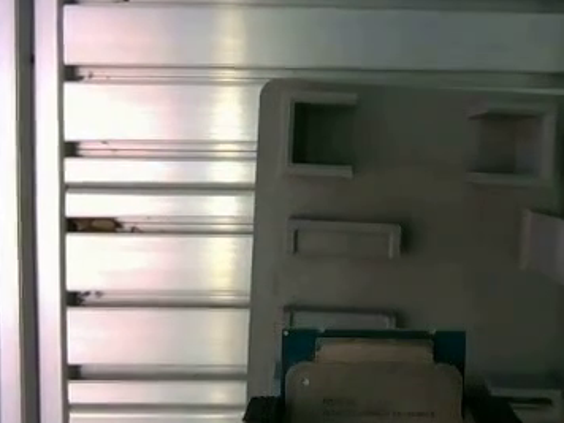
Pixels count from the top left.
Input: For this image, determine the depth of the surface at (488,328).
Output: About 32.9 centimeters from the camera.
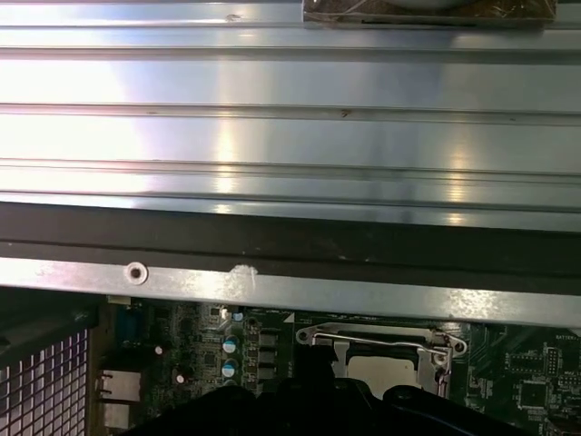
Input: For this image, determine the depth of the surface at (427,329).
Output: About 21.8 centimeters from the camera.
